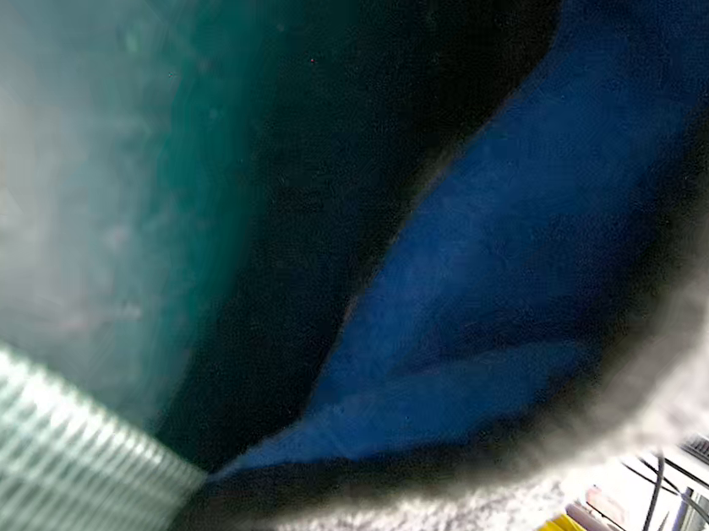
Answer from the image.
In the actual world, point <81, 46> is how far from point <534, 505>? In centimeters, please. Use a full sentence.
The vector from point <81, 46> to point <534, 505> has a length of 8.8 cm.
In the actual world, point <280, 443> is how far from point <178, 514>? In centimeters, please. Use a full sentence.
The vector from point <280, 443> to point <178, 514> has a length of 2.2 cm.
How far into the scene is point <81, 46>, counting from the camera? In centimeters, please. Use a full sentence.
Point <81, 46> lies at roughly 4.1 cm from the camera.
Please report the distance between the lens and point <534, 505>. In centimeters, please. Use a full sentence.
The depth of point <534, 505> is 9.5 cm.
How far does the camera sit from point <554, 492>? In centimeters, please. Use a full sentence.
From where the picture was taken, point <554, 492> is about 9.5 cm away.
